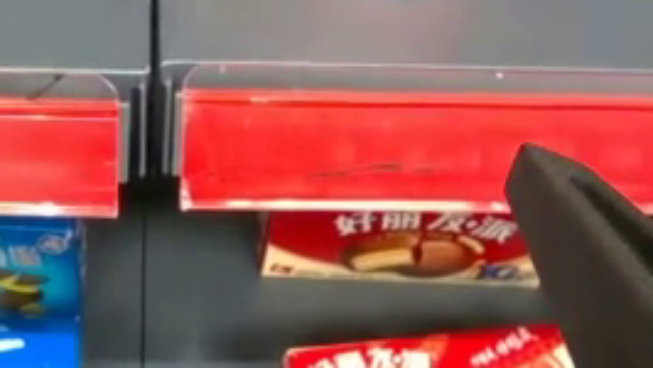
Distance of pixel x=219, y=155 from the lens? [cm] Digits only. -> 25.3
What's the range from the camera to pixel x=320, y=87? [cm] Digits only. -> 25.6
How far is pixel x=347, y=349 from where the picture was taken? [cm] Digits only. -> 52.5
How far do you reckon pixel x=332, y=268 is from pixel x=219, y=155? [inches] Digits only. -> 17.0
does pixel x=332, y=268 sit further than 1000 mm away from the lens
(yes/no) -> No
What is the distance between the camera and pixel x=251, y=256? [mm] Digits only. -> 676
